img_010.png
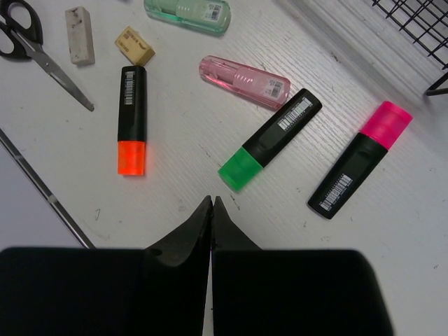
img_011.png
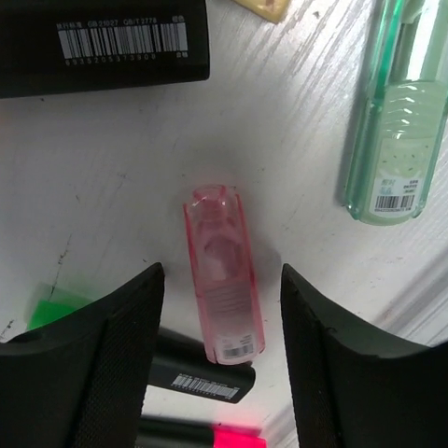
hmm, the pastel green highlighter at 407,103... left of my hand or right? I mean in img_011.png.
Right for the pastel green highlighter at 407,103.

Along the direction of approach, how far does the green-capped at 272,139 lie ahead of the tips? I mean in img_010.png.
About 8.8 cm along the axis.

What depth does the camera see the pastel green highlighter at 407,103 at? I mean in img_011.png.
Maybe 10.8 cm.

